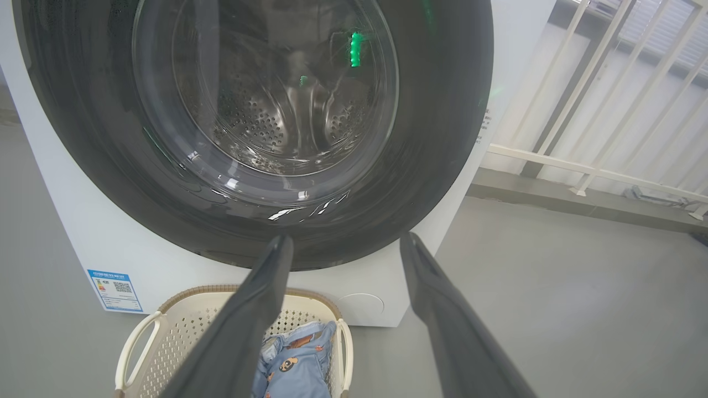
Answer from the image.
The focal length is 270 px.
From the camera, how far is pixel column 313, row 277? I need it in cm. 47.1 centimetres
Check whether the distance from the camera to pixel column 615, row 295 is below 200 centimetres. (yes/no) Yes
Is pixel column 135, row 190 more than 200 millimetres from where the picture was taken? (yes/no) Yes
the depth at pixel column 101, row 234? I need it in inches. 15.1 inches
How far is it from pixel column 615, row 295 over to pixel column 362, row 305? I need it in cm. 87.2 centimetres
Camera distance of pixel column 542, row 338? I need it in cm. 64.6 centimetres
